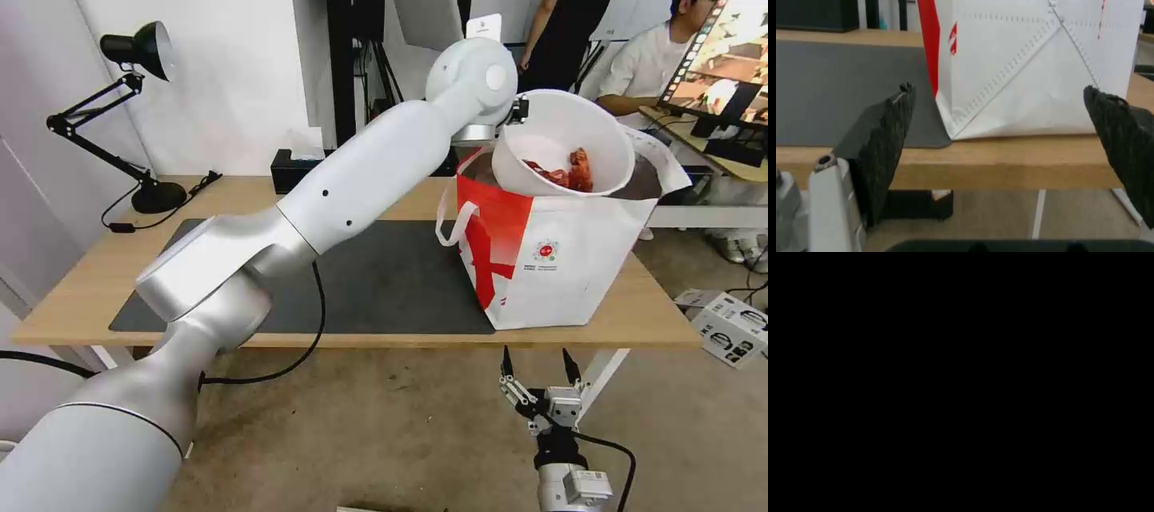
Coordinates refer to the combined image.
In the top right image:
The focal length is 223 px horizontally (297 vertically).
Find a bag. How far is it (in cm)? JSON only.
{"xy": [1036, 34], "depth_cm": 21.1}
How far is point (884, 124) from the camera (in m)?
0.095
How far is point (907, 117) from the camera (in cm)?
11.8
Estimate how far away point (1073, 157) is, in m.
0.213
